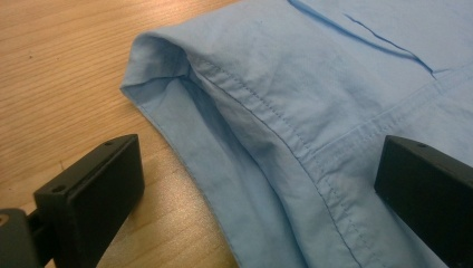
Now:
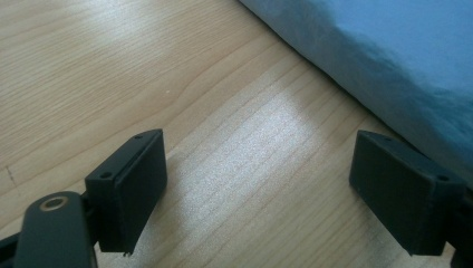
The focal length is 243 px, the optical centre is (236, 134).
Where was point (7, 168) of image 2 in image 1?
[61, 163]
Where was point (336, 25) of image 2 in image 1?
moved
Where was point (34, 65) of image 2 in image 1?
[96, 53]
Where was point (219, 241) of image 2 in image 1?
out of view
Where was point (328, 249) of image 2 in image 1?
out of view
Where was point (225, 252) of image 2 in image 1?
out of view
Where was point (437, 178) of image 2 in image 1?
on the gripper
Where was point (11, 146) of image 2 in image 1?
[67, 140]
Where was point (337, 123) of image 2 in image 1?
hidden
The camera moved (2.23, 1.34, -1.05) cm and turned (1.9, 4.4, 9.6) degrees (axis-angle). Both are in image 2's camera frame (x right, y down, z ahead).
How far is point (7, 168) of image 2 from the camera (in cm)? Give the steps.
Same point in image 1: (61, 163)
Lens distortion: small
Without the rotation = (61, 163) rotated by (-1.9, -4.4, -9.6) degrees = (38, 206)
Disparity in y = 206 - 168 = 38 px
Pixels from centre = 206 - 134 = 72 px
Depth = (focal length * move down - pixels from centre * move ahead) / disparity = (243 * 1.34 - 72 * (-1.05)) / 38 = (325.62 - (-75.6)) / 38 = 401.22 / 38 = 10.6 cm
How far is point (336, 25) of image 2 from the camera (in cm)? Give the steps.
Same point in image 1: it moved, so can't triangulate
Depth ≈ 10.3 cm
